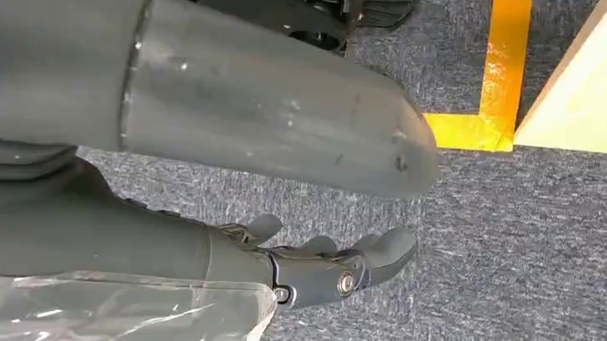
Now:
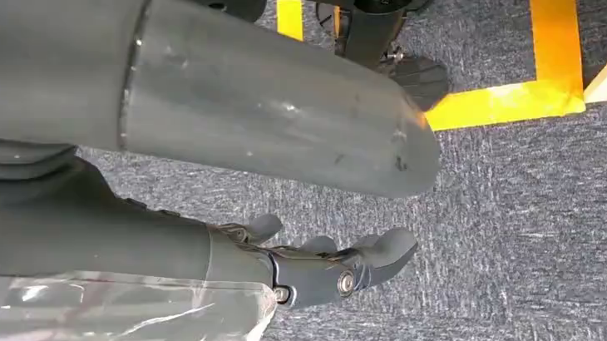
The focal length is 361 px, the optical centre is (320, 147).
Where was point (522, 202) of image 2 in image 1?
[443, 222]
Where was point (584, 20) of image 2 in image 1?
[530, 69]
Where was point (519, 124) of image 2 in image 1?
[455, 152]
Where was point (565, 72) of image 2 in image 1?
[502, 113]
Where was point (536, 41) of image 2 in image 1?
[485, 79]
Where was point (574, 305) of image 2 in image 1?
[466, 317]
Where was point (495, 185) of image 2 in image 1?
[423, 203]
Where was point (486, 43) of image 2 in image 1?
[442, 72]
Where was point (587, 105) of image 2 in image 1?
[515, 146]
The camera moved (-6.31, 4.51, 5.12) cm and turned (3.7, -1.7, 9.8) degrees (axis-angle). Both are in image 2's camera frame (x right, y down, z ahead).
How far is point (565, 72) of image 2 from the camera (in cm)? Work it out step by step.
In image 1: (502, 113)
Lens distortion: small
Corrected for the turn = (502, 113) rotated by (-3.7, 1.7, -9.8) degrees = (508, 104)
Shift in x = 508 - 565 = -57 px
Pixels from centre = 508 - 320 = 188 px
Depth = (focal length · move right - pixels from centre · move ahead) / shift = (361 · (-6.31) - 188 · 5.12) / (-57) = (-2277.91 - 962.56) / (-57) = -3240.47 / (-57) = 56.9 cm
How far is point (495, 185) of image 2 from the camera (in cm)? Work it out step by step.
In image 1: (423, 203)
Lens distortion: small
Corrected for the turn = (423, 203) rotated by (-3.7, 1.7, -9.8) degrees = (446, 208)
Shift in x = 446 - 495 = -49 px
Pixels from centre = 446 - 320 = 126 px
Depth = (focal length · move right - pixels from centre · move ahead) / shift = (361 · (-6.31) - 126 · 5.12) / (-49) = (-2277.91 - 645.12) / (-49) = -2923.03 / (-49) = 59.7 cm
